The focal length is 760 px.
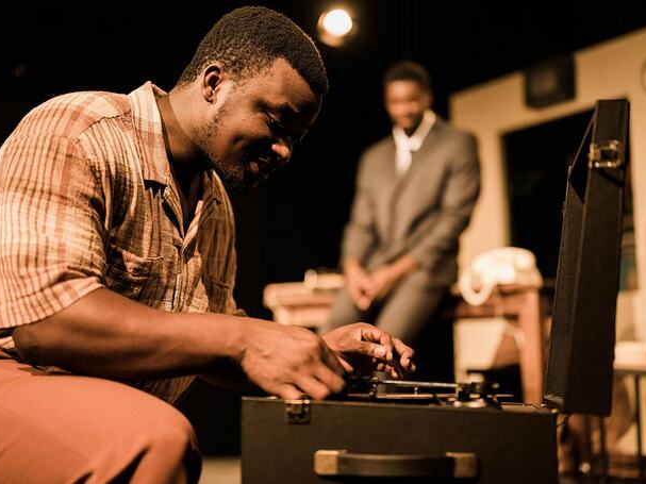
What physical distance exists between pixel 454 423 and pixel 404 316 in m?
2.67

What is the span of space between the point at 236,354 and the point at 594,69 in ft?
15.8

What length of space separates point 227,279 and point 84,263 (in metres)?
0.78

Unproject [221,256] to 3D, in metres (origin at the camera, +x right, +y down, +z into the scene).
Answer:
(-0.26, 0.04, 2.00)

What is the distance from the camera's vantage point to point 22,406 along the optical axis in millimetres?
1240

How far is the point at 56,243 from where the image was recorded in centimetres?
125

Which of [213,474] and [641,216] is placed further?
[641,216]

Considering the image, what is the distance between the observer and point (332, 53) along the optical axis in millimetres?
5609

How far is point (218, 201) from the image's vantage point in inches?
77.0

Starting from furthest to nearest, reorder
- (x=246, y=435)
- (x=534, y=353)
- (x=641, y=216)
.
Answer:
(x=641, y=216) > (x=534, y=353) > (x=246, y=435)

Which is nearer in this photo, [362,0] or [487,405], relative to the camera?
[487,405]

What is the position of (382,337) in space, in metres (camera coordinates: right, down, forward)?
(0.13, 0.21, 1.66)

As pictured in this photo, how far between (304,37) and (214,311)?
70 cm

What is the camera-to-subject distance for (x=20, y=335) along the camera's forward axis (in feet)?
4.06

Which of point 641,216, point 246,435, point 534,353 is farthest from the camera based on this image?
point 641,216

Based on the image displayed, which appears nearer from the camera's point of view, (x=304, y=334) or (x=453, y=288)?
(x=304, y=334)

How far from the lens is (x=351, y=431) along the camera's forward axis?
1.18 m

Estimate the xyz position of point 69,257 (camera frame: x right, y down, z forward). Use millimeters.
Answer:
(-416, 26, 1252)

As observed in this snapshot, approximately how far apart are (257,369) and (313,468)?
18 centimetres

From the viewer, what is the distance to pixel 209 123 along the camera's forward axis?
5.64 feet

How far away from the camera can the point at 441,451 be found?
1164 millimetres

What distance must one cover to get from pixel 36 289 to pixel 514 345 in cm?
388

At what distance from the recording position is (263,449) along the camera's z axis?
1.20m
